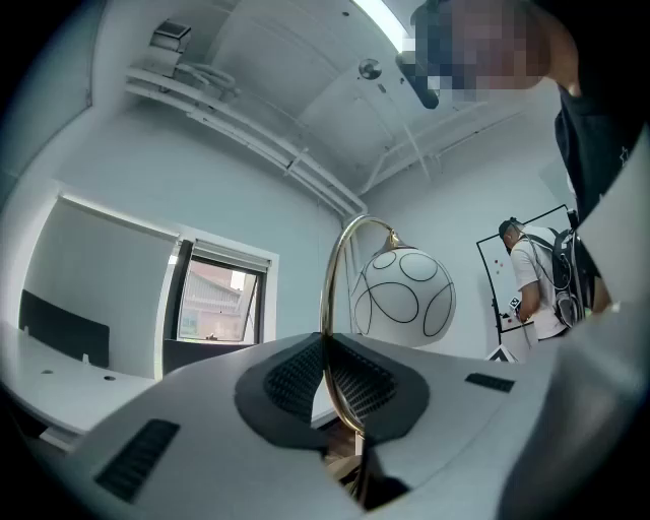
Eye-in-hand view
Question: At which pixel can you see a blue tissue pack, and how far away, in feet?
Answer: I can't find the blue tissue pack in this picture.

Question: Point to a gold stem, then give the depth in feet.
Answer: x=327, y=336, 0.3 ft

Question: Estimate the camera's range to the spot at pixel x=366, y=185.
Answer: ~6.7 ft.

